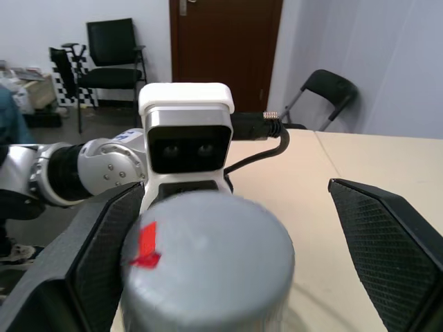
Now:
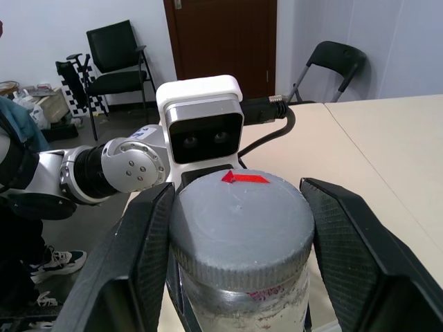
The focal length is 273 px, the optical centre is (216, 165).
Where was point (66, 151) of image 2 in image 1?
[41, 146]
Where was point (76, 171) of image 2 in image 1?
[50, 169]
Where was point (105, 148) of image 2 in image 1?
[84, 147]
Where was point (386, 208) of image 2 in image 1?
hidden
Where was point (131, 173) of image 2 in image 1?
[109, 178]
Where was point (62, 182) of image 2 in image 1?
[32, 179]
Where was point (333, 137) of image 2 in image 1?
[320, 166]
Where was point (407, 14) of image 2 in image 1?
[400, 57]
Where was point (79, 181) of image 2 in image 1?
[51, 180]
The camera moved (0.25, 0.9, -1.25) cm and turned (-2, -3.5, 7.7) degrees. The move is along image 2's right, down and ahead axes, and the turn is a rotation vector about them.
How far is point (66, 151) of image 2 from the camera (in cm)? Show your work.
Match in image 1: (41, 146)
Lens distortion: small
Without the rotation = (41, 146) rotated by (2, 3.5, -7.7) degrees = (62, 159)
Disparity in y = 159 - 151 = 8 px, too small to triangulate
Depth by eye ≈ 28.8 cm
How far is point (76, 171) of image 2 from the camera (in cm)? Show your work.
Match in image 1: (50, 169)
Lens distortion: small
Without the rotation = (50, 169) rotated by (2, 3.5, -7.7) degrees = (74, 180)
Disparity in y = 180 - 171 = 9 px, too small to triangulate
Depth by eye ≈ 27.2 cm
